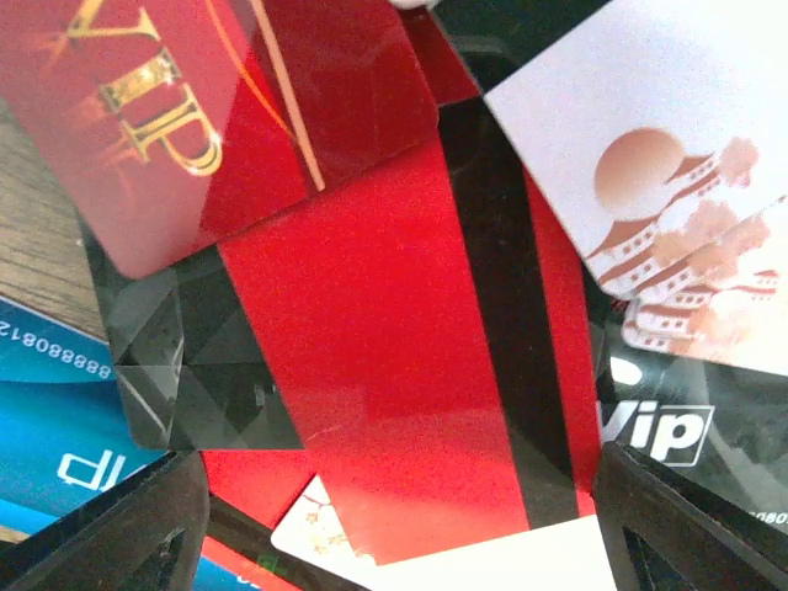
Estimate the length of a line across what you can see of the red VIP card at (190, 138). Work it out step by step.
Actual span ≈ 5.6 cm
Edge pixels: (33, 138), (424, 138)
Span in the image = 424 − 33 = 391 px
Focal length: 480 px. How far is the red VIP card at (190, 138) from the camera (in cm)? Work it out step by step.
Distance = focal length × actual span ÷ span in the image = 480 × 5.6 ÷ 391 = 6.9 cm
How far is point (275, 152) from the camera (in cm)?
6.9
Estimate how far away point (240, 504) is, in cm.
9.6
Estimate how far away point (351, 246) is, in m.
0.07
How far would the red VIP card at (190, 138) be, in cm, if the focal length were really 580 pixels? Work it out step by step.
Distance = focal length × actual span ÷ span in the image = 580 × 5.6 ÷ 391 = 8.3 cm
